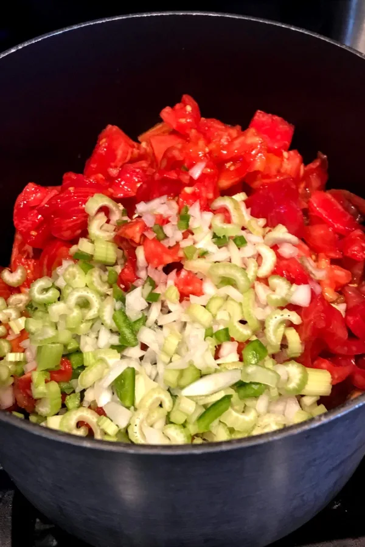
The onion piece at (212, 383) is approximately 10 millimeters in width.
The breadth of the green pepper piece at (126, 386) is about 11 millimeters.
The span of the curved celery slice at (230, 275) from edge to edge is 15 millimeters.
